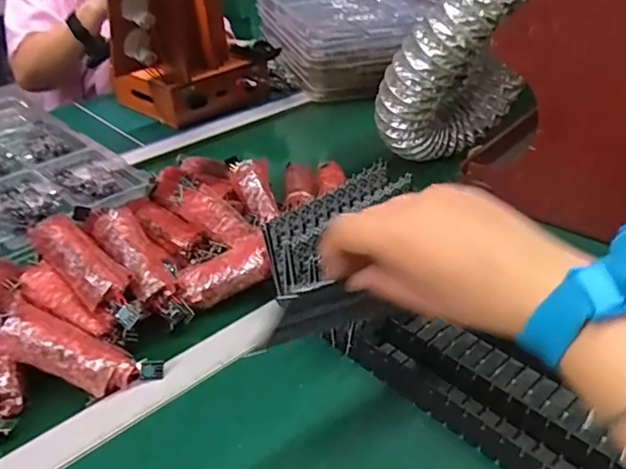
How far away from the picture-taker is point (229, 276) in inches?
21.21

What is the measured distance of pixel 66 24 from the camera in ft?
3.567

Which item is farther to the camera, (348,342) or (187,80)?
(187,80)

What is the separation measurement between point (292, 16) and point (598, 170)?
2.835 feet

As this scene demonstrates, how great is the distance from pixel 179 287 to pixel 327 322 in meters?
0.226

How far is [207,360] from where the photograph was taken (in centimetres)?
49.0

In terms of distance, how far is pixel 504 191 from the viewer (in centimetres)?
66.1

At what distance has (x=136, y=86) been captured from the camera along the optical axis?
3.361 feet

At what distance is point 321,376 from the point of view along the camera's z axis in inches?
18.38

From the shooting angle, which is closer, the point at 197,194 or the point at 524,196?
the point at 197,194

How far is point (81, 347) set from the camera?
1.473ft

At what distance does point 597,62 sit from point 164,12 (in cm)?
68.3

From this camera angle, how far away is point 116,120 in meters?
1.122

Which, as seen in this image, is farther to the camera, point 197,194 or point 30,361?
point 197,194

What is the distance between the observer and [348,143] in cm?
112.4

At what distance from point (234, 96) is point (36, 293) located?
0.615m

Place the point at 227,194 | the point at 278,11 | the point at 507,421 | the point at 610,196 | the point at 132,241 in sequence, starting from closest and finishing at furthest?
1. the point at 507,421
2. the point at 132,241
3. the point at 610,196
4. the point at 227,194
5. the point at 278,11

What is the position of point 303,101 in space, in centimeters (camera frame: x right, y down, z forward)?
(-1.9, -26.3, 108.2)

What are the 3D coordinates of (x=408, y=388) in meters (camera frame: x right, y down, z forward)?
(0.080, 0.129, 0.460)

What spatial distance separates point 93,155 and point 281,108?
369 mm

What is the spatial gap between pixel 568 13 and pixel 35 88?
102.2 cm

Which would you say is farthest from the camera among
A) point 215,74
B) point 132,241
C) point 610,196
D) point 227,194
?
point 215,74

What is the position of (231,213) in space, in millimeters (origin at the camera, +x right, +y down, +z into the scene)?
(-85, -21, 575)
